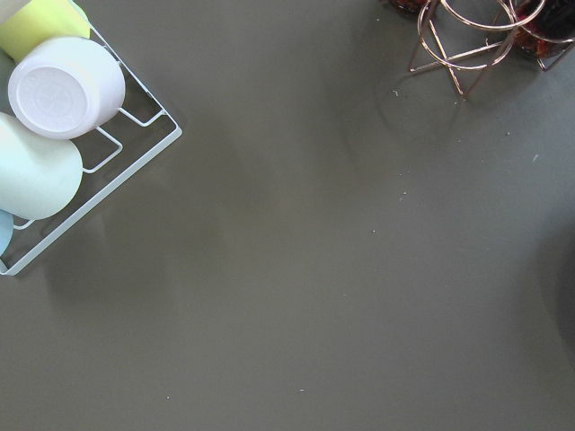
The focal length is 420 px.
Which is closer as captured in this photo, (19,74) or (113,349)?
(19,74)

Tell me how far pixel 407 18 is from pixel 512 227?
24.5 cm

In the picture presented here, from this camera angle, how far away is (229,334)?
0.399m

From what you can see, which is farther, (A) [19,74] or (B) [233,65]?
(B) [233,65]

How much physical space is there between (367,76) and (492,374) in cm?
31.4

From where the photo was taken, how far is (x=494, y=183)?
41.0 centimetres

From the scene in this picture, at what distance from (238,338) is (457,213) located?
0.244m

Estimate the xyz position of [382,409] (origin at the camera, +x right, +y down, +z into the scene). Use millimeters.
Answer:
(85, 173, 378)

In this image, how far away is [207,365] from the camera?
39.5cm

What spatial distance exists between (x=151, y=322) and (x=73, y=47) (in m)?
0.249

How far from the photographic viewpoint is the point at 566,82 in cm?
42.4

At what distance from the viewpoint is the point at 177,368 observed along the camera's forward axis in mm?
396

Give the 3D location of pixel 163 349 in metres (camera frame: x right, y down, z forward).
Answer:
(-0.120, 0.126, 0.400)

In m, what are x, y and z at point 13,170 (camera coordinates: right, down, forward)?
(-0.195, -0.034, 0.297)

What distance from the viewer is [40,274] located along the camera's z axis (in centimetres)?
42.1

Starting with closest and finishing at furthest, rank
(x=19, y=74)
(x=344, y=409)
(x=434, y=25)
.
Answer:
(x=19, y=74)
(x=344, y=409)
(x=434, y=25)

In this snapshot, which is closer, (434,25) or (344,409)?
(344,409)

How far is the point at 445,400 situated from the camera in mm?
376

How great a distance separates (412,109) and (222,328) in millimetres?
290

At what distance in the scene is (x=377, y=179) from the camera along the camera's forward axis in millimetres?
417

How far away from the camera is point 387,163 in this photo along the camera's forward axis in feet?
1.377

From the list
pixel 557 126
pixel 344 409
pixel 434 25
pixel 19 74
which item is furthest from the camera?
pixel 434 25

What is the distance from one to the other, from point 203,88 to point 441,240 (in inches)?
11.43
